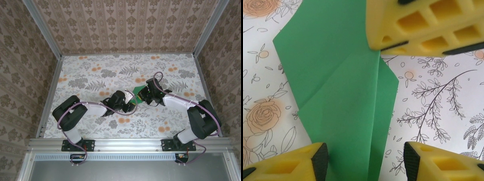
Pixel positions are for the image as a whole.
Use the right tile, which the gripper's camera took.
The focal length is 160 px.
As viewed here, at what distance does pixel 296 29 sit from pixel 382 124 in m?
0.12

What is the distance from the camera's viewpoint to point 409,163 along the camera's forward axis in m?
0.08

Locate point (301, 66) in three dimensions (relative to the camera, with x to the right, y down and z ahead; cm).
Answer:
(-5.4, -2.1, 13.7)

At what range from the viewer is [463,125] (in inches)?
5.58

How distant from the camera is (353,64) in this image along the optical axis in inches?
3.77

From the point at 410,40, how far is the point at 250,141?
5.37 inches

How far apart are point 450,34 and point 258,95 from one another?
15.1cm

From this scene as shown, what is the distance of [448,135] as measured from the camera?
0.14 meters

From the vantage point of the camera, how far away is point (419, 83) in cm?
15.7

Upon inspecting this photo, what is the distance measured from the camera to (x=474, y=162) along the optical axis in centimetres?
6.4

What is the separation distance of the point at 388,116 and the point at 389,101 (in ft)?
0.05

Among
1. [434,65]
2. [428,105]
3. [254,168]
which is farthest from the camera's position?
[434,65]

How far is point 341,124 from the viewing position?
0.10 metres

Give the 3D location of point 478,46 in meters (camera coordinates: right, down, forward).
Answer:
(0.050, -0.019, 0.067)

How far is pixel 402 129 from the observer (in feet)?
0.44

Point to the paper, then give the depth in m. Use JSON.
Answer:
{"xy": [341, 99], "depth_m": 0.101}

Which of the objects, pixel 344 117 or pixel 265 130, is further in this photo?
pixel 265 130

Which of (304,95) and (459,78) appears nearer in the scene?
(304,95)
